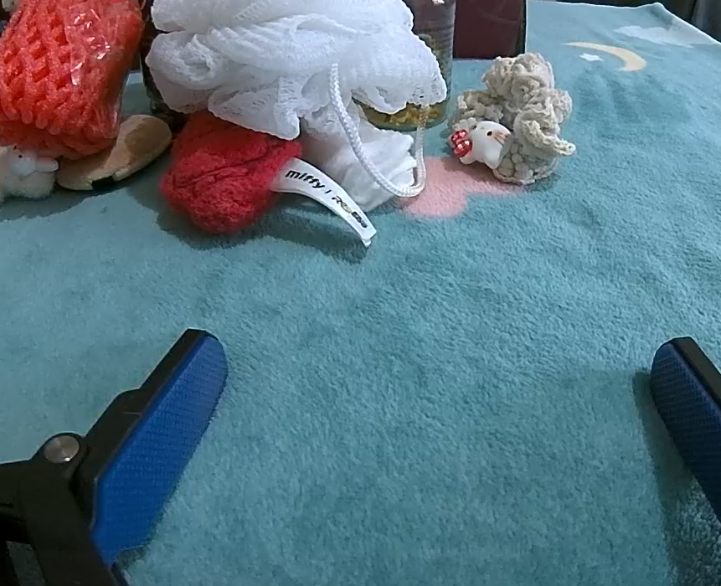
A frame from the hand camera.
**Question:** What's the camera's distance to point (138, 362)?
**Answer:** 0.118m

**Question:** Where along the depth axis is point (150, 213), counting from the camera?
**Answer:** 0.166m

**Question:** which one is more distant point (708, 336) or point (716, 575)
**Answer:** point (708, 336)

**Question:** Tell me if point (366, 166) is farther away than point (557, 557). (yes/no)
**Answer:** yes

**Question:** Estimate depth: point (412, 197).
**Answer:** 0.166m

